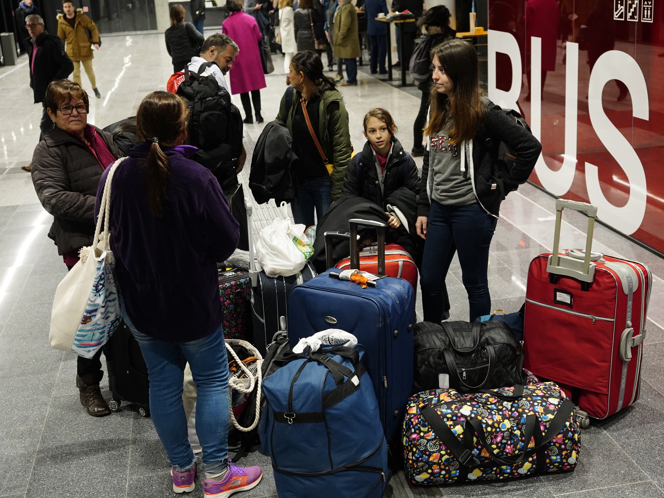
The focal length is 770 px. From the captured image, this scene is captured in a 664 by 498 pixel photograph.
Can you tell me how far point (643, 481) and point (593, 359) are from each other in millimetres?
500

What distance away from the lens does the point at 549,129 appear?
6625 millimetres

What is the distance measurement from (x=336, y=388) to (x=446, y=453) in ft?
1.92

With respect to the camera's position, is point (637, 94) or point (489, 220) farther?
point (637, 94)

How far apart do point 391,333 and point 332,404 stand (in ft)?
1.30

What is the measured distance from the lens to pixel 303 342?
105 inches

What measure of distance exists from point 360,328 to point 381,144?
1.40 metres

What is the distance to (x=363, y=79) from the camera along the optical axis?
14984mm

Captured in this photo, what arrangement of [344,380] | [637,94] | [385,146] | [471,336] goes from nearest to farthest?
[344,380] < [471,336] < [385,146] < [637,94]

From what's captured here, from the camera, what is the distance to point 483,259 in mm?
3525

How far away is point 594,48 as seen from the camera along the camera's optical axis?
5.61 metres

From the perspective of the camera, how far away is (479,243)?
345 cm

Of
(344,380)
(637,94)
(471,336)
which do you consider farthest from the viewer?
(637,94)

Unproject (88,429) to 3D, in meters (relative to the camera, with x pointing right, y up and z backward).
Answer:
(-1.08, -0.80, -3.46)

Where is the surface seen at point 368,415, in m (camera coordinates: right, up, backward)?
(0.12, -0.56, -2.58)

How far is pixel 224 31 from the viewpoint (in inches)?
435

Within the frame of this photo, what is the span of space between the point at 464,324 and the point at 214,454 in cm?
116

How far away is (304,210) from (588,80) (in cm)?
260

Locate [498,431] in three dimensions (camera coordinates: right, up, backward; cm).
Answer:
(61, -67, -280)

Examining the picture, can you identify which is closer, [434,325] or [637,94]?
[434,325]

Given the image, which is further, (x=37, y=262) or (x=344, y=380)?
(x=37, y=262)

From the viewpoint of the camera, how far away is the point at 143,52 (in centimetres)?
2363

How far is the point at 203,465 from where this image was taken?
9.89 ft
